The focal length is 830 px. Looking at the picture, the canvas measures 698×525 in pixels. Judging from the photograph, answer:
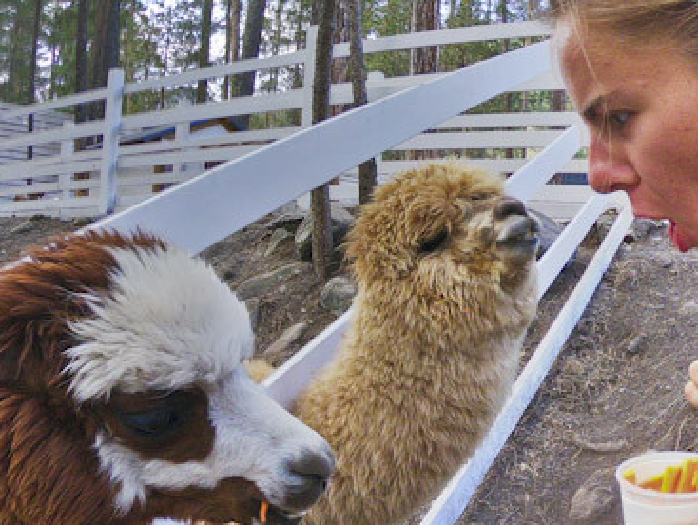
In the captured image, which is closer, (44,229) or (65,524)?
(65,524)

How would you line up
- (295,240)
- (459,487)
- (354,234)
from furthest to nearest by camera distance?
(295,240) > (459,487) > (354,234)

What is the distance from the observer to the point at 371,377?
1.92 meters

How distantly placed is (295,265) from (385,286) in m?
3.48

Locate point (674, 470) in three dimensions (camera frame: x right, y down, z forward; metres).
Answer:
(0.39, 0.25, 0.97)

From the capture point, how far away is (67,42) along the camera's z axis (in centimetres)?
329

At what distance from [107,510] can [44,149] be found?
359 centimetres

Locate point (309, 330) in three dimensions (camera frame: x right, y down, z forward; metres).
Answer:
(-0.22, 0.39, 4.78)

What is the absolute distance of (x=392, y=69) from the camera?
8493 millimetres

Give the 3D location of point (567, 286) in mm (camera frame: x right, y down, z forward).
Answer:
(1215, 136, 4554)

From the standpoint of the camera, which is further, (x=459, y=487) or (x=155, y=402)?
(x=459, y=487)

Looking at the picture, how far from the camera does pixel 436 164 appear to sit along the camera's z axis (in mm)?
2058

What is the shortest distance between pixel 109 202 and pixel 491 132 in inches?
122

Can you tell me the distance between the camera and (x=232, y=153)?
19.7 feet

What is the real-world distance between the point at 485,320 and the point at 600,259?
8.64ft

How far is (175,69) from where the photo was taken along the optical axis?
448 centimetres

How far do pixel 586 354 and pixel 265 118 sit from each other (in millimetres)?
3594

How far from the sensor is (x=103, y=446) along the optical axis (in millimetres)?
1069

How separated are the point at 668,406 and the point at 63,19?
108 inches

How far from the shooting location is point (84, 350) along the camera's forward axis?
102 centimetres

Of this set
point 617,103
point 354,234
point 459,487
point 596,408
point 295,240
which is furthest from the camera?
point 295,240

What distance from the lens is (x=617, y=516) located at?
9.14 feet
